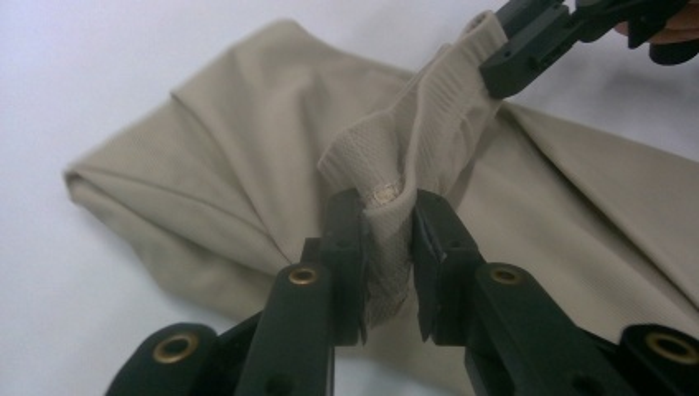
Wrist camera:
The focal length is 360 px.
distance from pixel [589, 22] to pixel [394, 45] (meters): 0.128
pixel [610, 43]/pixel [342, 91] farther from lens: pixel [610, 43]
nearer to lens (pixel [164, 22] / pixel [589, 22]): pixel [589, 22]
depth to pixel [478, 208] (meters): 0.177
